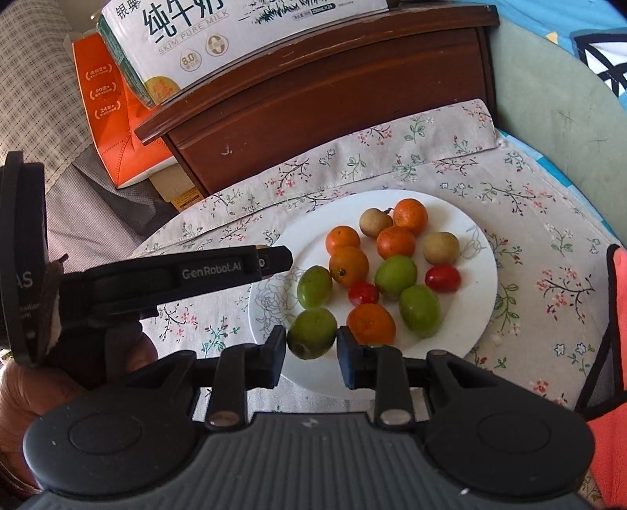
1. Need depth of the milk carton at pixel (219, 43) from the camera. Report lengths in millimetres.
The depth is 285 mm.
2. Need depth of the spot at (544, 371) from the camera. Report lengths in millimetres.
The depth is 136 mm.
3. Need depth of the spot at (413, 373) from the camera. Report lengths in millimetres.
The depth is 89 mm.
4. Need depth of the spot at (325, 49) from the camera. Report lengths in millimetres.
The depth is 256 mm.
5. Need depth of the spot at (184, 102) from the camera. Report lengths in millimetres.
The depth is 287 mm.
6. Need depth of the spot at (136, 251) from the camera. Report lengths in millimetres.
The depth is 418 mm.
